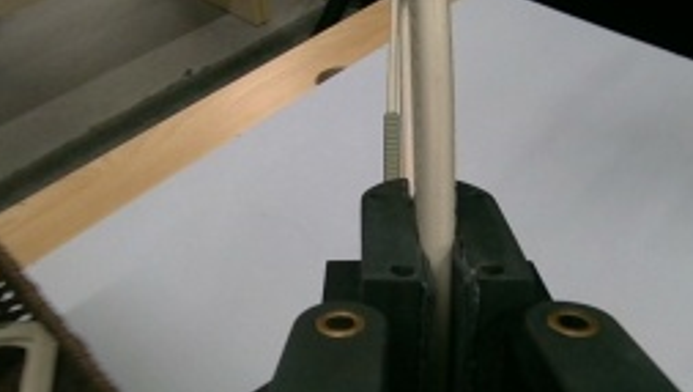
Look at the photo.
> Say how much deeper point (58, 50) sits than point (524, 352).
Point (58, 50) sits 173.3 cm further back.
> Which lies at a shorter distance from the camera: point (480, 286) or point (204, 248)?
Going with point (480, 286).
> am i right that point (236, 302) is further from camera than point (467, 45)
no
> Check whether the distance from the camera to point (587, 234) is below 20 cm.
no
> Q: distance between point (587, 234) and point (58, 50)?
~177.6 cm
